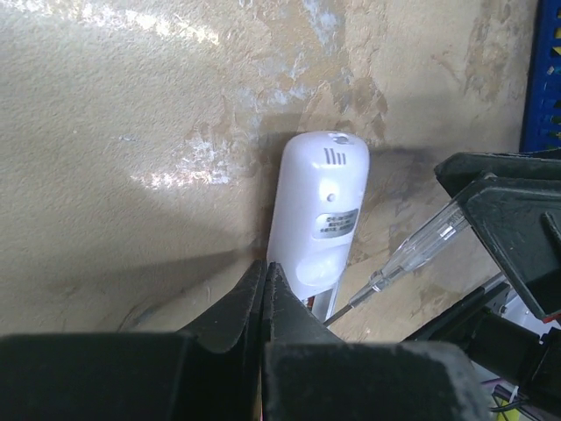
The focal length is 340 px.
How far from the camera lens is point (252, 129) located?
142 mm

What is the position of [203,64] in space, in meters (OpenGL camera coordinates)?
(-0.029, 0.053, -0.120)

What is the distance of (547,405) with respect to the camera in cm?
32.0

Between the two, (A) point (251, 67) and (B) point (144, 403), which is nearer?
(B) point (144, 403)

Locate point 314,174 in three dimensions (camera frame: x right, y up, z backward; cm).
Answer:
(1.1, 1.5, -13.2)

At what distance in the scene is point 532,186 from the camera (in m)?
0.13

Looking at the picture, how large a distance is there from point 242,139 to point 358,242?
0.11 m

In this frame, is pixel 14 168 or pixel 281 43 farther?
pixel 281 43

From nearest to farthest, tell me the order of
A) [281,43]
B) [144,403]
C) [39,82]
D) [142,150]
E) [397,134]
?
[144,403]
[39,82]
[142,150]
[281,43]
[397,134]

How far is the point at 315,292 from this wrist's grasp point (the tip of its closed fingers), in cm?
2.5

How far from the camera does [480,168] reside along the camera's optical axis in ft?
0.46

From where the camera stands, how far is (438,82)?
0.720 feet

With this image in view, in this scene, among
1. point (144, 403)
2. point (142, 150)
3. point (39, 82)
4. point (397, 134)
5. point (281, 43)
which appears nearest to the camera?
point (144, 403)

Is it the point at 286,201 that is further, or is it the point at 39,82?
the point at 286,201

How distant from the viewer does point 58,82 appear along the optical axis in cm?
9.6

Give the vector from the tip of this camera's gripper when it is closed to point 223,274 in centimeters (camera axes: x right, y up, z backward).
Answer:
(-2.0, -0.3, -0.7)

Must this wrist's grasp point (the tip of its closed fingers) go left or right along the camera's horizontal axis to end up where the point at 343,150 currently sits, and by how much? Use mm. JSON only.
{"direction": "right", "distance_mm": 31}

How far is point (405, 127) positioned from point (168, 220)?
0.506 ft

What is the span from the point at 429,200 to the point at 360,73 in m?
0.13

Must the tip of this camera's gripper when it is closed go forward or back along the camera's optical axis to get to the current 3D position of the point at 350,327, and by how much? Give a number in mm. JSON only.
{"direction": "forward", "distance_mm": 98}

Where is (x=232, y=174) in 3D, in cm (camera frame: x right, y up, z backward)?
(-2.2, 1.6, -14.3)

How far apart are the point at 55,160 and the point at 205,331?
0.232 feet

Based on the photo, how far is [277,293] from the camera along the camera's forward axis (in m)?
0.10

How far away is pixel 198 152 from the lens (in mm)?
130

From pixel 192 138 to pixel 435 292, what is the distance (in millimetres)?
293

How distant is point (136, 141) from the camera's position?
114 mm

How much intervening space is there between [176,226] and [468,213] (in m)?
0.11
